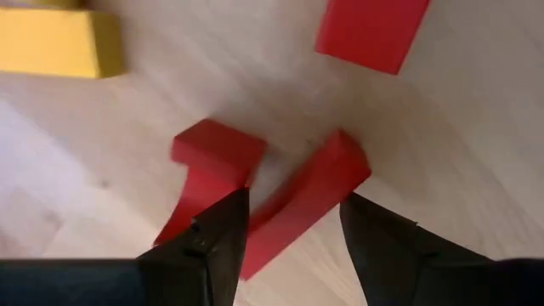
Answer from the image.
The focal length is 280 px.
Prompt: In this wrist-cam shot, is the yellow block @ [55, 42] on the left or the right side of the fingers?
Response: left

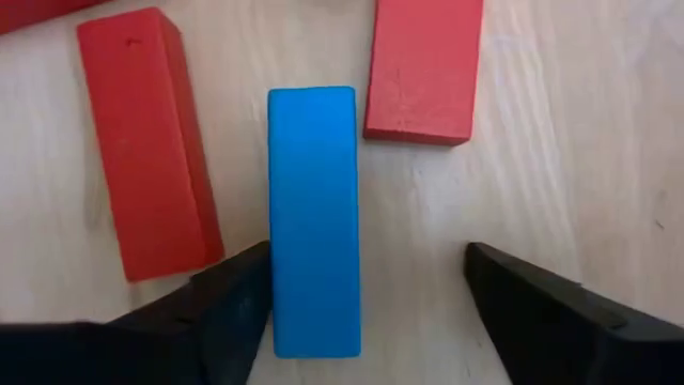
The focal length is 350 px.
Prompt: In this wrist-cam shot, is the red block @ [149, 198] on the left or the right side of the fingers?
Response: left

